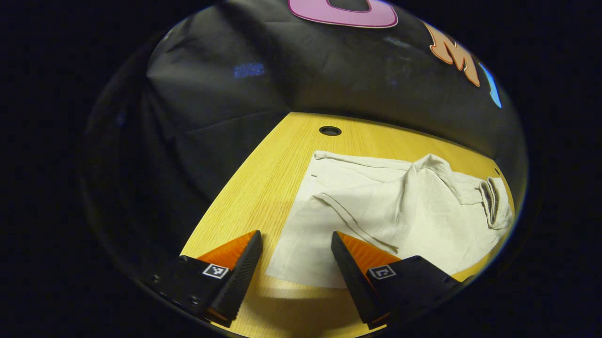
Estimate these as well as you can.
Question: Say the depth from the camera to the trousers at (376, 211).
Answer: 17.0 centimetres

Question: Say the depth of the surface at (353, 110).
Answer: 42.9 centimetres

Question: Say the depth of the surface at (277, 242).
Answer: 14.9 centimetres

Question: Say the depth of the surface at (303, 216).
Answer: 17.6 centimetres

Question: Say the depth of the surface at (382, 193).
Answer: 18.8 centimetres

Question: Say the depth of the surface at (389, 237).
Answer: 14.1 centimetres

